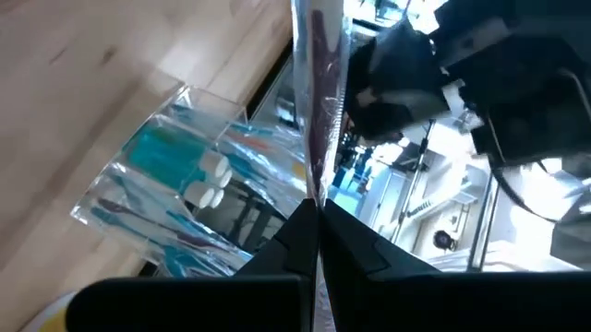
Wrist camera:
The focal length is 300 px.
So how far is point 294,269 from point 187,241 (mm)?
about 271 mm
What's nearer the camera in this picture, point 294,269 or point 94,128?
point 294,269
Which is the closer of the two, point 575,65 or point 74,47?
point 575,65
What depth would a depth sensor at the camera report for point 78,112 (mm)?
about 236 mm
